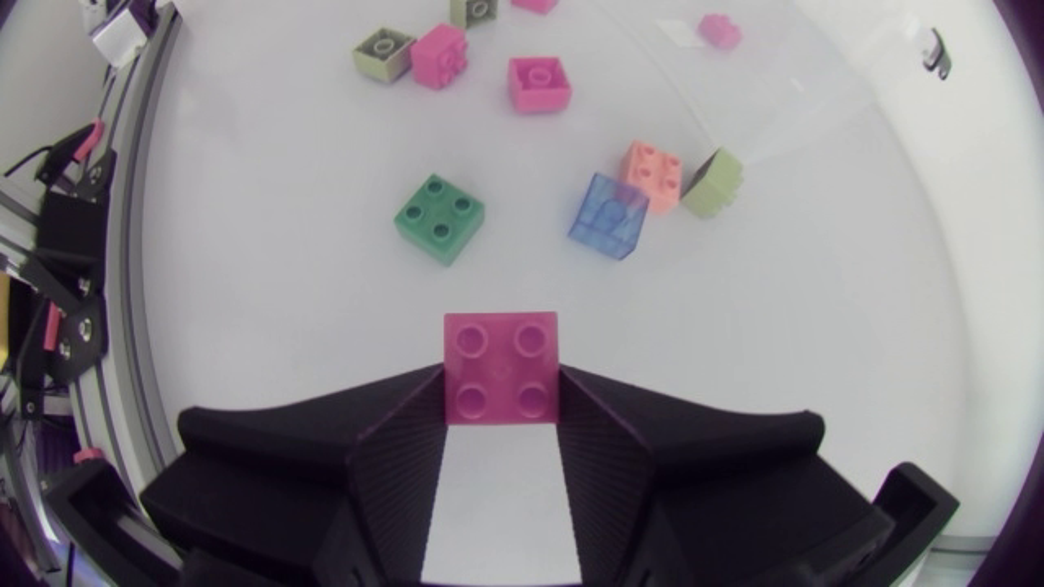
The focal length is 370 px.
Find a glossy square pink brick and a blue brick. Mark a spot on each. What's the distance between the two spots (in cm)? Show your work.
Glossy square pink brick: pixel (501, 344), depth ~ 9.7 cm
Blue brick: pixel (607, 227), depth ~ 17.1 cm
Gap across the image ~ 6.4 cm
Depth gap = 17.1 - 9.7 = 7.4 cm
Total distance = sqrt(gap across the image**2 + depth gap**2) = sqrt(6.4**2 + 7.4**2) = 9.8 cm
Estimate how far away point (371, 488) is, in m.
0.045
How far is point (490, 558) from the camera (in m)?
0.142
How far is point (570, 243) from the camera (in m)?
0.190
